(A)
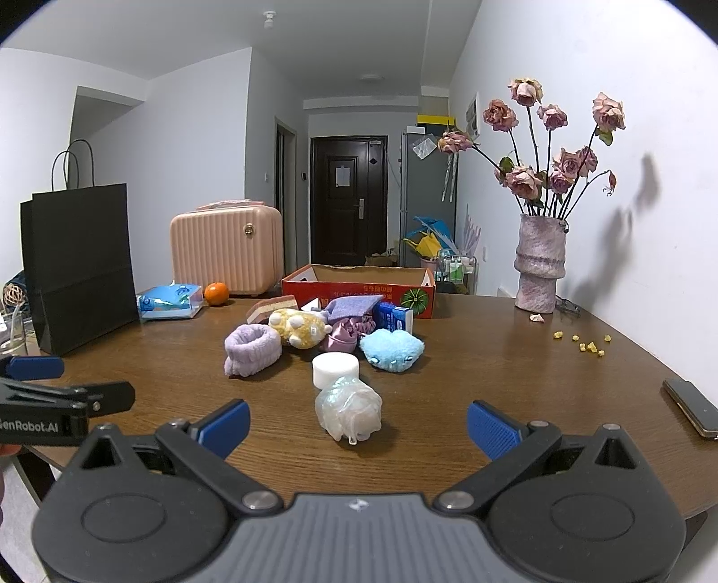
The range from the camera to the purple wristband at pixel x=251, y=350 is 43cm.
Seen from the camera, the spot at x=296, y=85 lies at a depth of 355cm.
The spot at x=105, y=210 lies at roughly 53cm from the camera.
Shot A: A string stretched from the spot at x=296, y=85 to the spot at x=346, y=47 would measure 130cm.
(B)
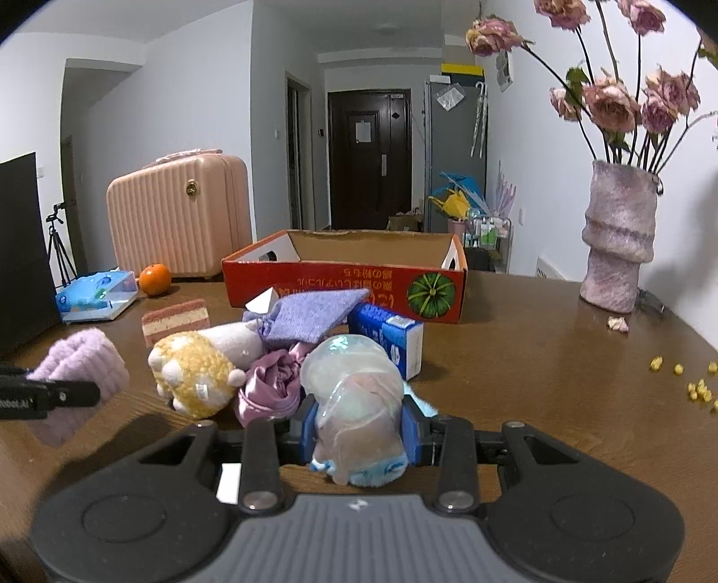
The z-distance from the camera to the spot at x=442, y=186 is 269cm.
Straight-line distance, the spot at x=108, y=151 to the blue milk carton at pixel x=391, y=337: 412cm.
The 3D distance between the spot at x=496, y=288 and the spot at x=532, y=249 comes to 119cm.
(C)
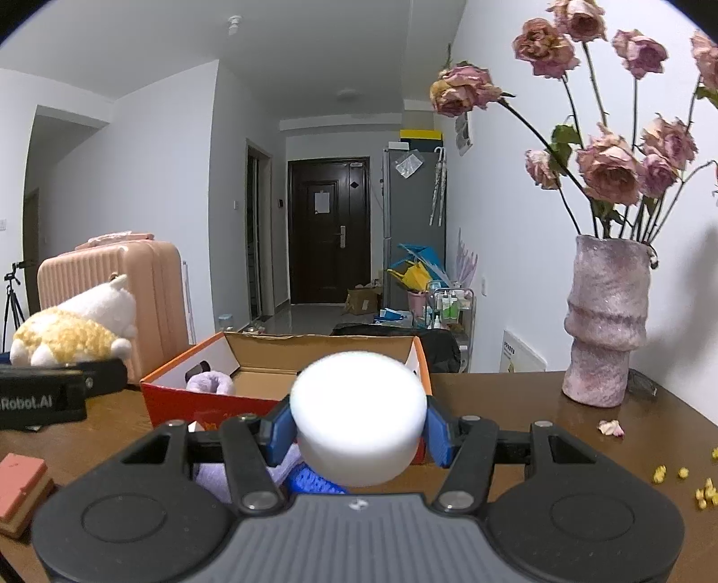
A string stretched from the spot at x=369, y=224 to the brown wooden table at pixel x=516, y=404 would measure 446cm.
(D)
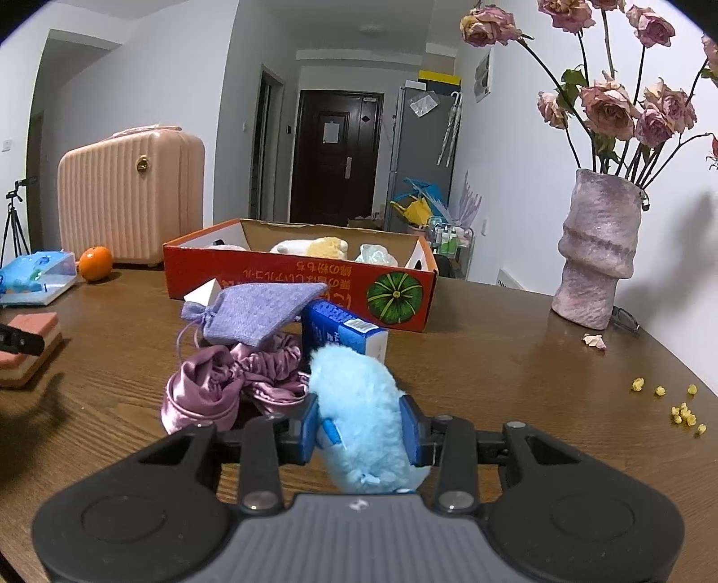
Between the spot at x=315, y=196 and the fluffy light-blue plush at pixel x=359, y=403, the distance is 487cm.
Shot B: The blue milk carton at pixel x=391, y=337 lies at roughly 29cm from the camera.
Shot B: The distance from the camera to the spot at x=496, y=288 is 52cm.
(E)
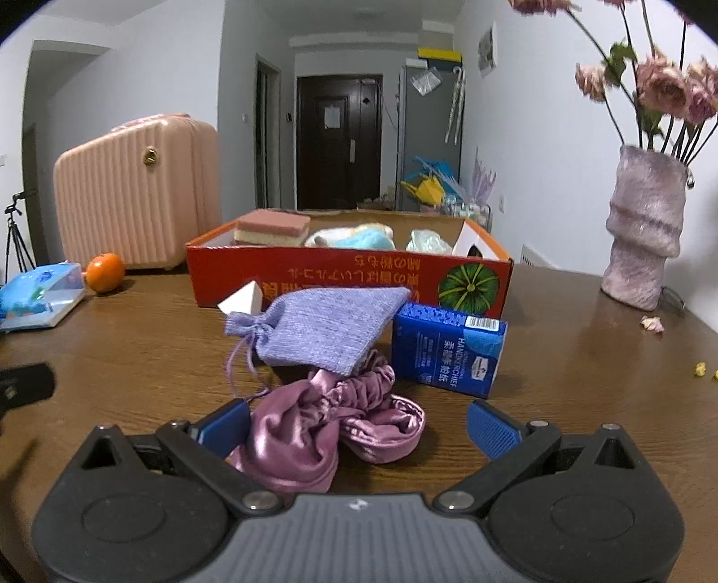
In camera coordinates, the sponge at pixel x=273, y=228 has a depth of 32cm.
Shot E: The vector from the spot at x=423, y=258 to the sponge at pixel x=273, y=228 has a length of 16cm.
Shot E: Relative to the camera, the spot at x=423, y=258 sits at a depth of 29cm.
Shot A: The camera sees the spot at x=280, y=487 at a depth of 26cm.
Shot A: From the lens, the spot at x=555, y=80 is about 80cm away.
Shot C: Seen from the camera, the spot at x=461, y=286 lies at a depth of 225cm.
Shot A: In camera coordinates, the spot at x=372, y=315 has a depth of 62cm.
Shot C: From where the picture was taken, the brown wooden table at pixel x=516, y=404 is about 43cm away.
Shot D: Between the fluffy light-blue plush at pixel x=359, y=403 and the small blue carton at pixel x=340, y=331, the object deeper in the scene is the small blue carton.
